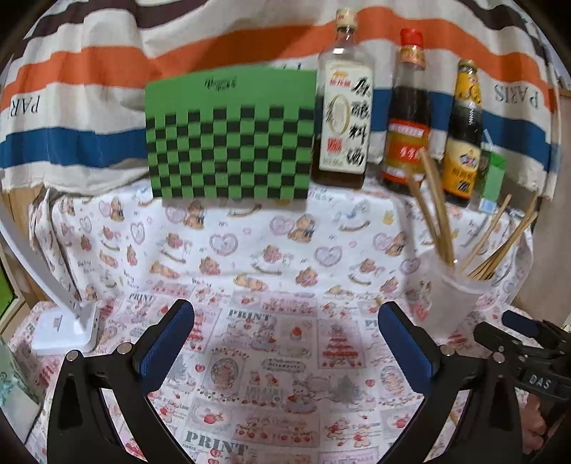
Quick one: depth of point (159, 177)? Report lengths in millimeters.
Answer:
Roughly 204 mm.
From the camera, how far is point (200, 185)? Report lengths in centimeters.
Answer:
21 cm, roughly.
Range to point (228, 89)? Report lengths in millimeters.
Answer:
About 162 mm from the camera.
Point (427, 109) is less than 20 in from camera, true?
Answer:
Yes
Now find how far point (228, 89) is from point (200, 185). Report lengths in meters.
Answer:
Approximately 0.10 m.
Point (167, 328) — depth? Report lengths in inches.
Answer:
Somewhere near 3 in.
